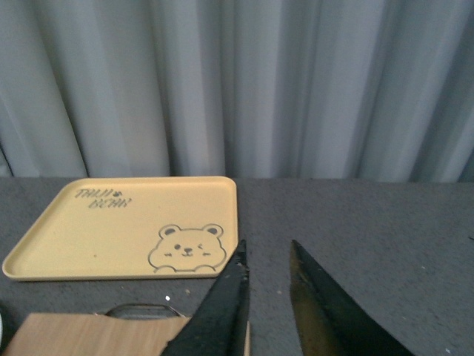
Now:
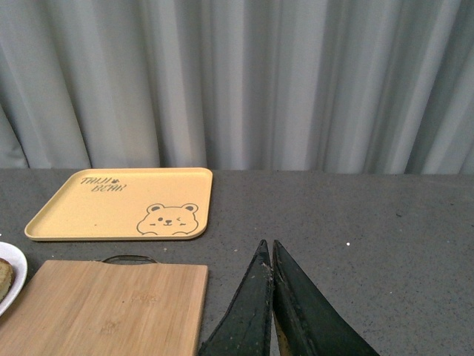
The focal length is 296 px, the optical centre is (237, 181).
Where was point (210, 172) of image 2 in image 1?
[233, 182]
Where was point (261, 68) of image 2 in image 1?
[297, 56]
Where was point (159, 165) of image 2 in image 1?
[169, 172]
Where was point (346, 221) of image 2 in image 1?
[409, 247]
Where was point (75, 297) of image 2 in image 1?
out of view
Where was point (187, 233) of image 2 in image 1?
[213, 268]
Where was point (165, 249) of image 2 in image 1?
[187, 291]
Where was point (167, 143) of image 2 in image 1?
[179, 147]
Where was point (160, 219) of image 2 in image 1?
[177, 246]
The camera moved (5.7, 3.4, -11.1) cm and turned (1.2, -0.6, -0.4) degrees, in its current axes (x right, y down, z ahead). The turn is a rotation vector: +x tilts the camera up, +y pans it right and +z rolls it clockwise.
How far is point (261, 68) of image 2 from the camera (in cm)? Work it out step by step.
In image 1: (297, 56)
Lens distortion: small
Corrected for the turn = (297, 56) rotated by (-1.2, 0.6, 0.4) degrees = (301, 63)
Parallax in x = 301 - 261 = 40 px
Pixels from centre = 301 - 237 = 64 px
Depth = (focal length × move right - pixels from centre × move ahead) / parallax = (296 × 5.7 - 64 × (-11.1)) / 40 = (1687.2 - (-710.4)) / 40 = 2397.6 / 40 = 59.9 cm
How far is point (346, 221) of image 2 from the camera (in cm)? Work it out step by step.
In image 1: (409, 247)
Lens distortion: small
Corrected for the turn = (409, 247) rotated by (-1.2, 0.6, 0.4) degrees = (414, 255)
Parallax in x = 414 - 346 = 68 px
Pixels from centre = 414 - 237 = 177 px
Depth = (focal length × move right - pixels from centre × move ahead) / parallax = (296 × 5.7 - 177 × (-11.1)) / 68 = (1687.2 - (-1964.7)) / 68 = 3651.9 / 68 = 53.7 cm
